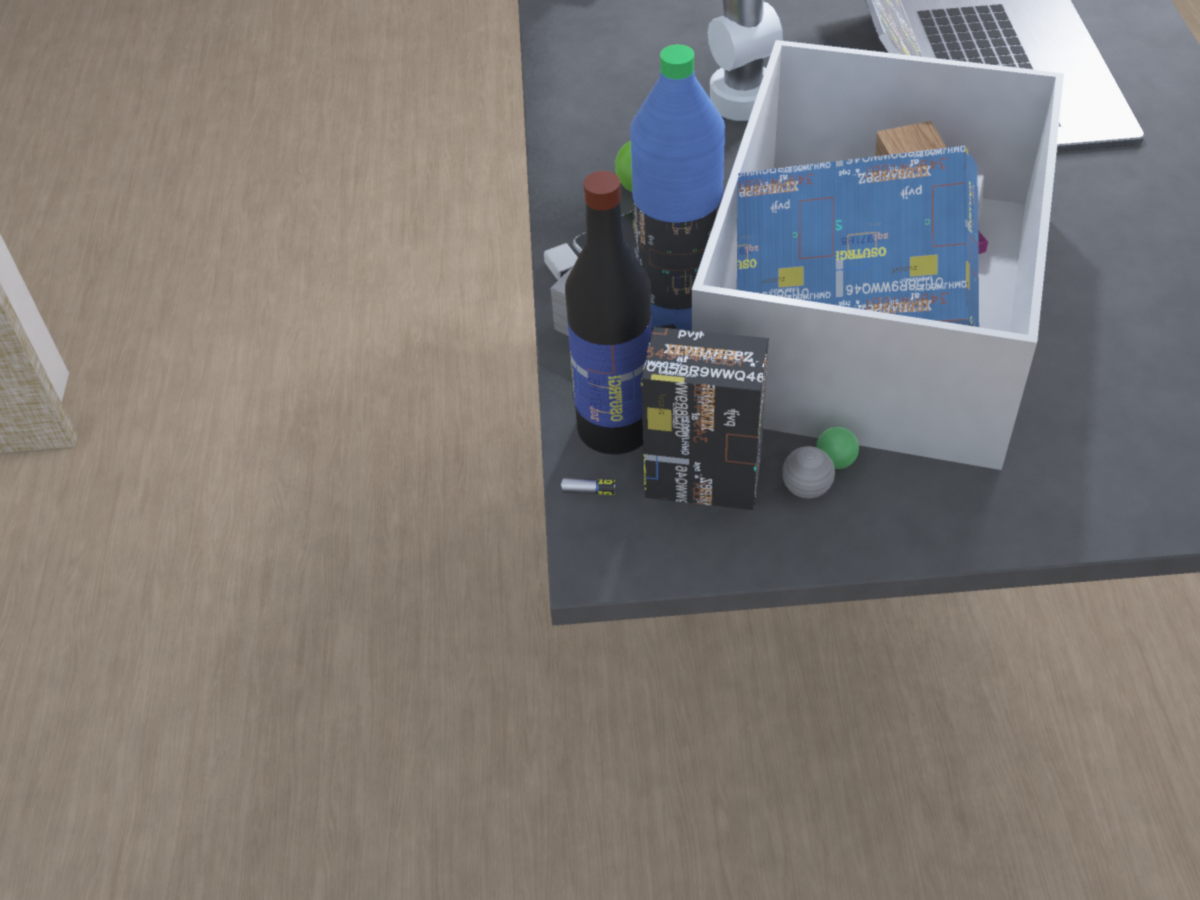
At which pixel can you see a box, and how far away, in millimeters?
(866,234), 1264 millimeters

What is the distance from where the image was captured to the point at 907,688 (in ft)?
6.770

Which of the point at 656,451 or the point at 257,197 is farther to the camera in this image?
the point at 257,197

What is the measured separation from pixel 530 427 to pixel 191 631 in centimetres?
67.3

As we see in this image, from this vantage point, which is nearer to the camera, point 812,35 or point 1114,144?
point 1114,144

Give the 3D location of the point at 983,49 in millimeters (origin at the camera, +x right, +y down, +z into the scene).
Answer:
(480, -501, 1711)

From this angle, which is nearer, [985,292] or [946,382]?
[946,382]

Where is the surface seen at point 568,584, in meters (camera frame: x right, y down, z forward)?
(-0.028, 0.121, 1.229)

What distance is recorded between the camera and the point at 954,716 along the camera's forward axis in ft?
6.659

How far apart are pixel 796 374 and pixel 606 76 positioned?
638 millimetres

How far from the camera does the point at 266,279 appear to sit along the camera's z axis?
2727 mm

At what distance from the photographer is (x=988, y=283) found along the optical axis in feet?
4.764

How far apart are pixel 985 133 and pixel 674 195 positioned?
41.1 cm

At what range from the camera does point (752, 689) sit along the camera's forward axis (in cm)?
207.5

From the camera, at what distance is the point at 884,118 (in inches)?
58.98

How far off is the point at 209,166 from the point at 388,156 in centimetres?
39.1

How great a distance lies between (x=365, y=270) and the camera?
2.731 m

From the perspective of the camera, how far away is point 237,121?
3.075 metres
